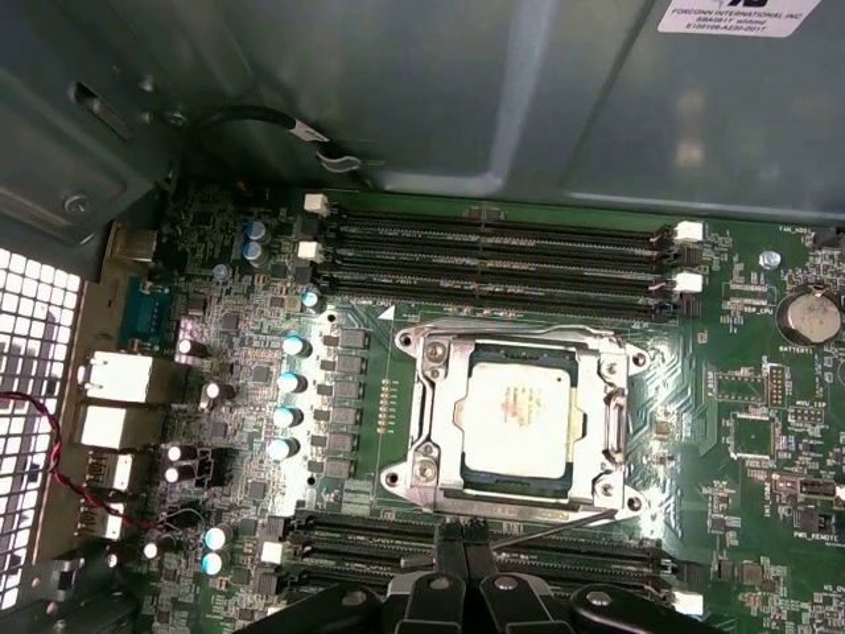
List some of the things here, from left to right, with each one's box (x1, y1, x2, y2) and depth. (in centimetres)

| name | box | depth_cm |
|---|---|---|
| green motherboard | [127, 184, 845, 634] | 20.5 |
| black cable | [187, 106, 371, 189] | 20.7 |
| blue capacitor | [243, 242, 268, 268] | 21.6 |
| black RAM slot | [281, 563, 393, 593] | 19.3 |
| black RAM slot | [289, 535, 415, 567] | 19.9 |
| black RAM slot | [292, 510, 436, 542] | 19.5 |
| black RAM slot | [308, 527, 433, 553] | 20.1 |
| black RAM slot | [321, 251, 659, 281] | 21.9 |
| black RAM slot | [323, 281, 676, 322] | 20.1 |
| black RAM slot | [325, 236, 673, 275] | 21.6 |
| black RAM slot | [329, 243, 687, 276] | 21.4 |
| black RAM slot | [330, 211, 673, 250] | 21.0 |
| black RAM slot | [330, 265, 672, 299] | 21.4 |
| black RAM slot | [496, 548, 659, 575] | 19.5 |
| black RAM slot | [498, 561, 668, 590] | 19.5 |
| black RAM slot | [507, 538, 673, 572] | 19.1 |

